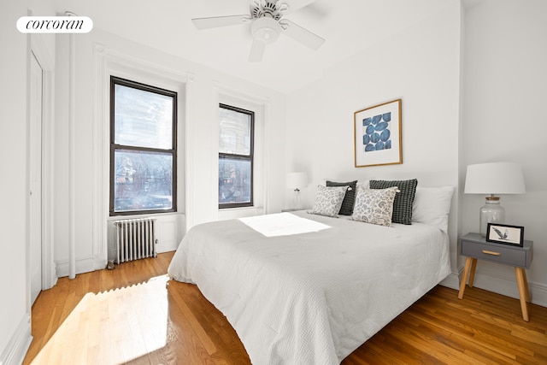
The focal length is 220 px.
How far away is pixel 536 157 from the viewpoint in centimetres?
195

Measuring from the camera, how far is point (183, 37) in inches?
109

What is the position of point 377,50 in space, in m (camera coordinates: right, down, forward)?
(1.35, -1.72, 2.89)

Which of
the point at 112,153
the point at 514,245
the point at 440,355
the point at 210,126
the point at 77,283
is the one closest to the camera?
the point at 440,355

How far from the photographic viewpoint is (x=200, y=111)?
11.2 ft

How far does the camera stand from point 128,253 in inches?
112

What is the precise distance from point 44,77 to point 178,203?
1978mm

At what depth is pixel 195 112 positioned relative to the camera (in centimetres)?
337

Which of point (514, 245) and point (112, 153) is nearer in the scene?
point (514, 245)

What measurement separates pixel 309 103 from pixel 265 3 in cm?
225

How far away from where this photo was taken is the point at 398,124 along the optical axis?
2.68m

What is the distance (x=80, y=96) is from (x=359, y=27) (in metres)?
3.27

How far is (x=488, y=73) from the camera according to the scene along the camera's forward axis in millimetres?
2201

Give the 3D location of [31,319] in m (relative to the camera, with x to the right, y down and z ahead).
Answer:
(-1.74, 0.98, 1.61)

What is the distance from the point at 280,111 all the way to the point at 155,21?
8.32ft

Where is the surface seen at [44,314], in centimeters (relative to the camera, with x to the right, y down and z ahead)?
(-174, 101, 170)

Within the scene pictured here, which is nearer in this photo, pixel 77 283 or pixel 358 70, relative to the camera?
pixel 77 283

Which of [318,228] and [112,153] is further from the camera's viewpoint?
[112,153]

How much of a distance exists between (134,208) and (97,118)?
4.02 feet

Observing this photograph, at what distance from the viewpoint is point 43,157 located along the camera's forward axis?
2.13 metres

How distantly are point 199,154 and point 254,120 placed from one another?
56.6 inches

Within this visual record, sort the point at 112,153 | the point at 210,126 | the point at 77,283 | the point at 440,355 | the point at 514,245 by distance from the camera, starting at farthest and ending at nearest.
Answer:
the point at 210,126
the point at 112,153
the point at 77,283
the point at 514,245
the point at 440,355

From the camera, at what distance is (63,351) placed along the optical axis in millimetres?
1352
